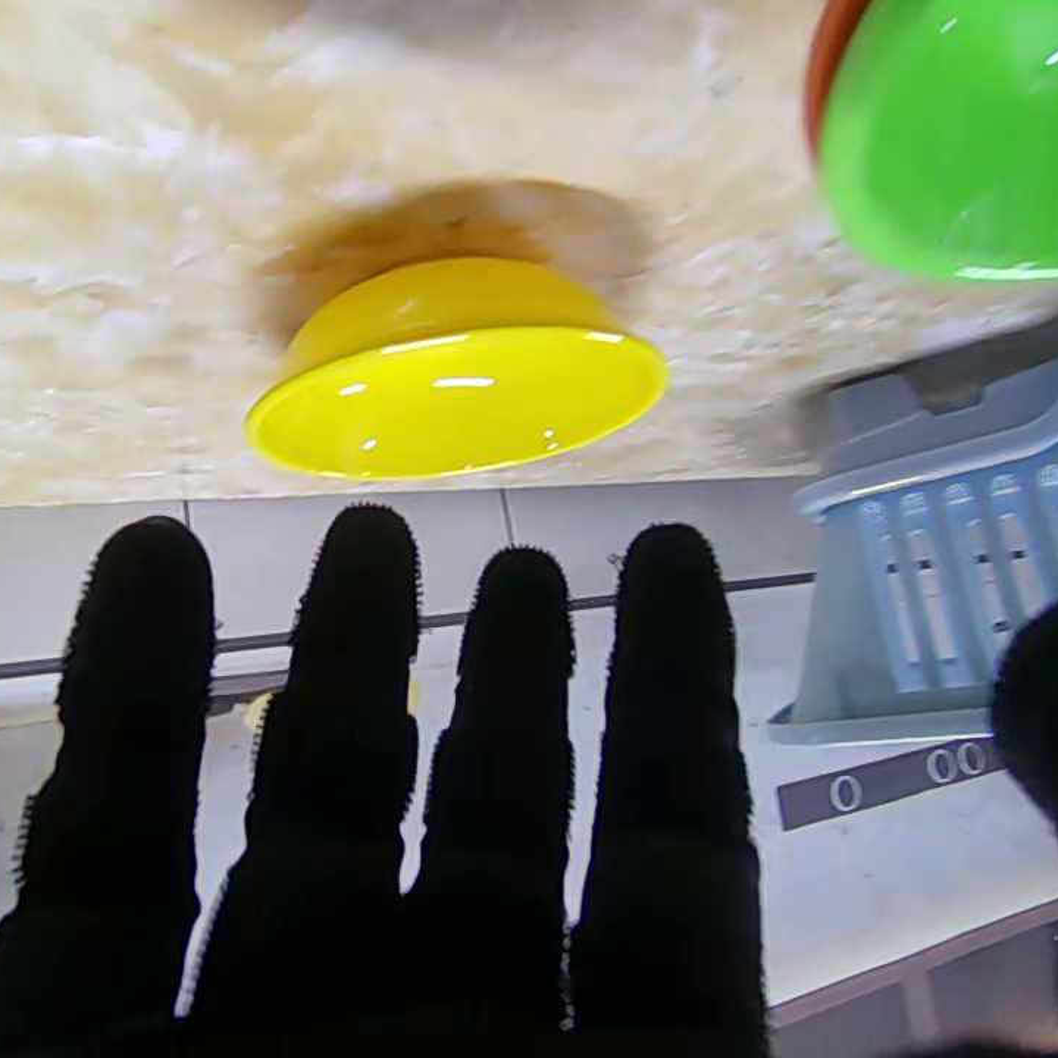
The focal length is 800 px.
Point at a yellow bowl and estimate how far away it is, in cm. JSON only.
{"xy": [450, 335], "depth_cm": 22.0}
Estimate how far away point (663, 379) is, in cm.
27.0
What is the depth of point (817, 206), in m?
0.271
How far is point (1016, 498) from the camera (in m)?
0.394
